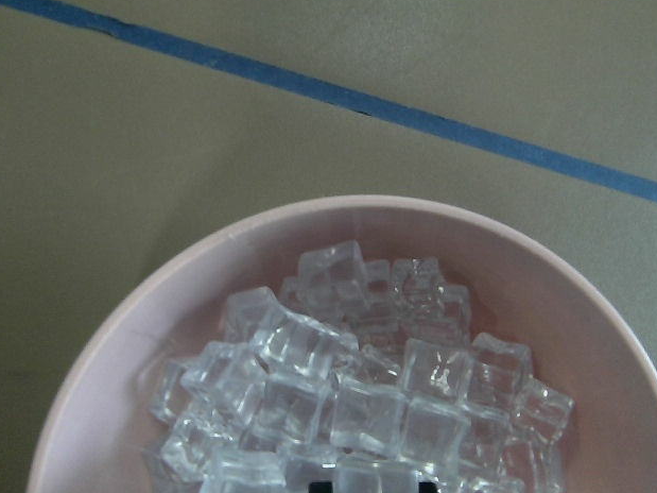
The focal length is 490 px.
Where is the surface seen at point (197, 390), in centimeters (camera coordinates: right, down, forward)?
(-4.7, 5.2, 17.7)

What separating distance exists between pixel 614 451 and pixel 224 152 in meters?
0.21

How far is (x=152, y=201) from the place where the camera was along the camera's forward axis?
239mm

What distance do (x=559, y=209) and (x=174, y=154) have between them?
0.644ft

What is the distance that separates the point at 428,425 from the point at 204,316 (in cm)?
9.6

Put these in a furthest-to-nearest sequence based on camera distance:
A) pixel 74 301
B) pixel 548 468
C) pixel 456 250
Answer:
pixel 74 301, pixel 548 468, pixel 456 250

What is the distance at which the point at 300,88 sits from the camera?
245 mm

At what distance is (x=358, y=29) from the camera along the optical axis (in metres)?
0.25

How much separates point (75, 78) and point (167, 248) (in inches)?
3.68

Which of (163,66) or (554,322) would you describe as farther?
(163,66)

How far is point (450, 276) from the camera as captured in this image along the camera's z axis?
0.651 feet

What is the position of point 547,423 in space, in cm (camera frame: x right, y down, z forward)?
(8.6, 6.9, 19.2)

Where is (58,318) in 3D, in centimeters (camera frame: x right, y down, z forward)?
(-12.9, 3.4, 23.5)

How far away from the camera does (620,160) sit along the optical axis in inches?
10.03

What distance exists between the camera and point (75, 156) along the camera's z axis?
0.24 metres

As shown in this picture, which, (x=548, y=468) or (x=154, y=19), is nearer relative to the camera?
(x=548, y=468)

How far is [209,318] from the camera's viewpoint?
19.9 cm

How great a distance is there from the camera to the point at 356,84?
24.7 centimetres

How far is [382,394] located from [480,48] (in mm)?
181

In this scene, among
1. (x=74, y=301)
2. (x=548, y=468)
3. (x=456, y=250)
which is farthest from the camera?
(x=74, y=301)

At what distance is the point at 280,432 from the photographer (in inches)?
7.05

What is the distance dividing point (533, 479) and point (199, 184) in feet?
0.64

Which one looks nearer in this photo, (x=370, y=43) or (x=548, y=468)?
(x=548, y=468)
